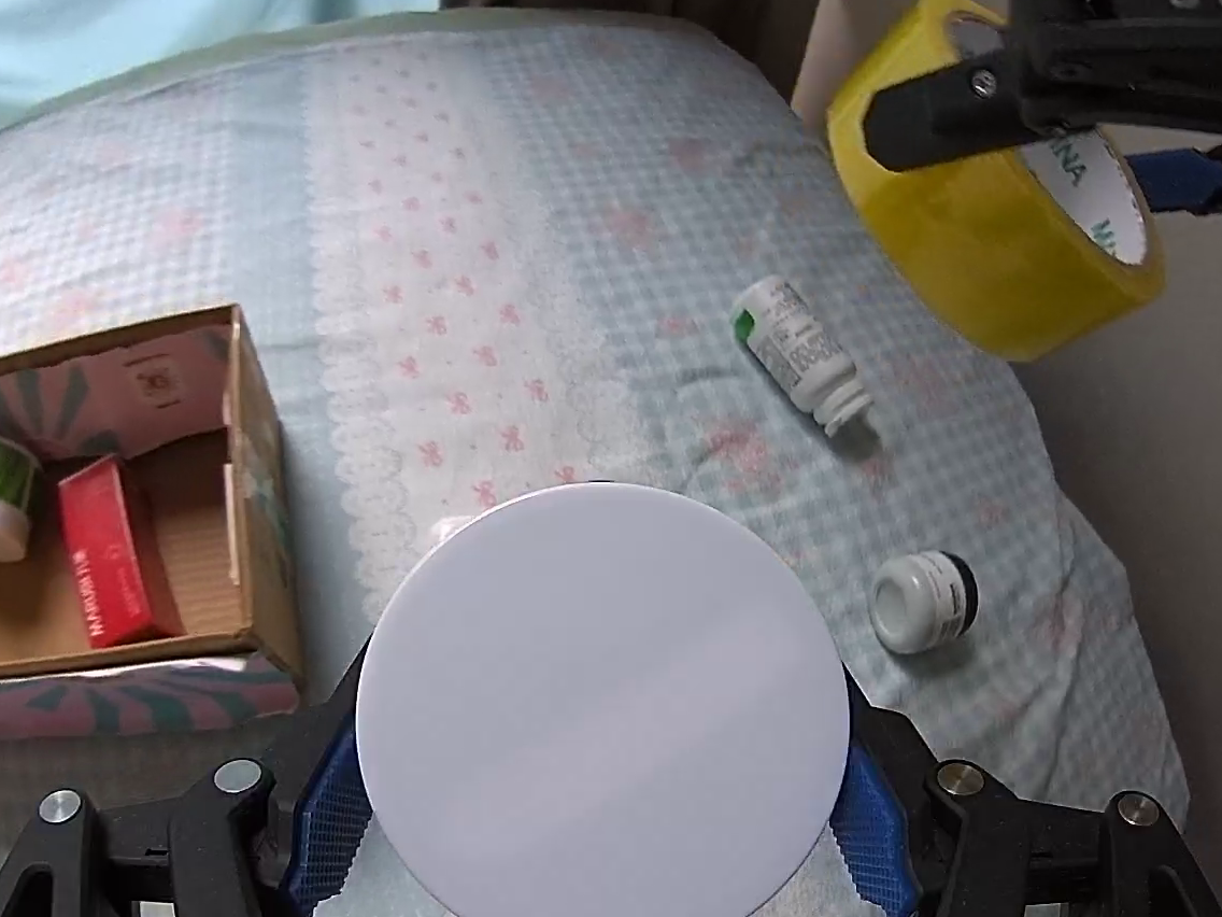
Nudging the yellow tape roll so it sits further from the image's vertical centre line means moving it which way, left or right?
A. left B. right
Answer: B.
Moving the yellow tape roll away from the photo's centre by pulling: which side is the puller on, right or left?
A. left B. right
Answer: B.
